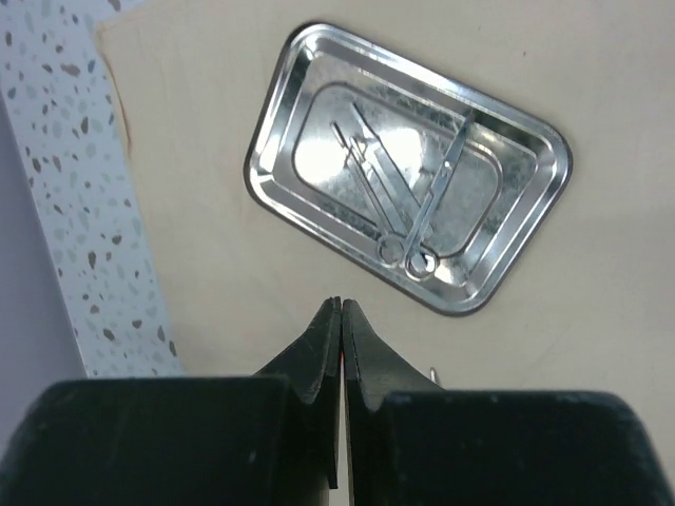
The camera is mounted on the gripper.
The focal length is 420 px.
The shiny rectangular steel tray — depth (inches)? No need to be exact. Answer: 13 inches.
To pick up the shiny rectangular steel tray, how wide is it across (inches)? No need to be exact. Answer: 6 inches.
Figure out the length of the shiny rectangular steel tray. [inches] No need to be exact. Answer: 10 inches.
